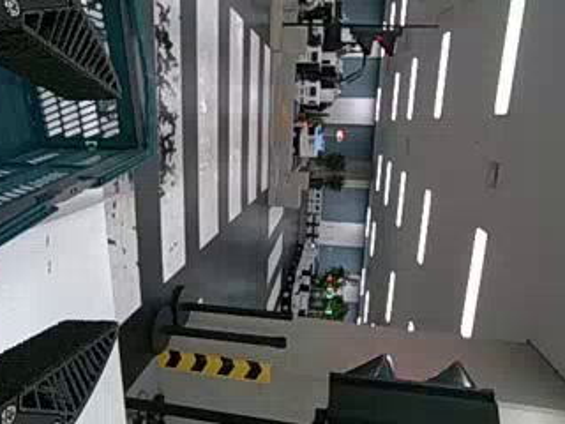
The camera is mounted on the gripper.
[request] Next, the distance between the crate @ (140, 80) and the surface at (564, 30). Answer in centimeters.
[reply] Around 350.9 centimeters.
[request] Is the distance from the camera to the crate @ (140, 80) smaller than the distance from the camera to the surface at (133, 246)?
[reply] yes
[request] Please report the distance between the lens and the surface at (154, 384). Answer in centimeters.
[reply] Looks like 259.3 centimeters.
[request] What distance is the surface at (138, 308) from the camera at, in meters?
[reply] Estimated at 2.322 meters.
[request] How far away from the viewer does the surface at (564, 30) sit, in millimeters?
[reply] The surface at (564, 30) sits about 2881 millimeters away.
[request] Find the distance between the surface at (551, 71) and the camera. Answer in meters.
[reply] 2.995 meters or so.
